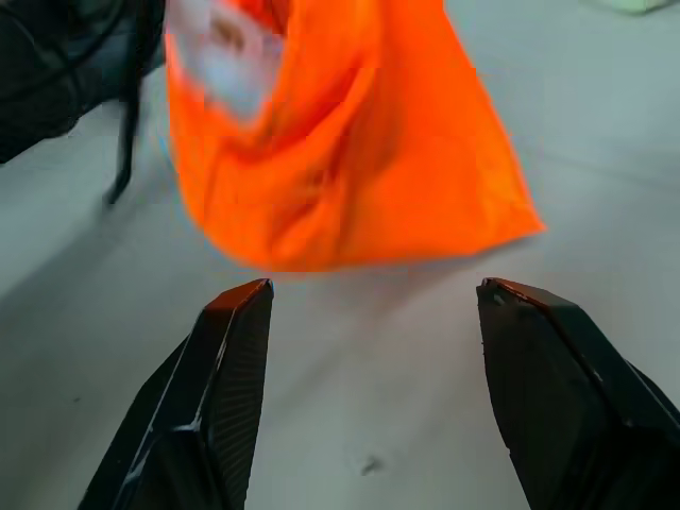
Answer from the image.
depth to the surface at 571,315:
3 inches.
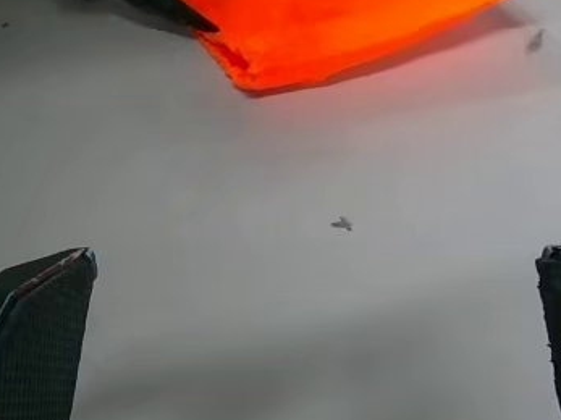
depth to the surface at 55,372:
3 inches.
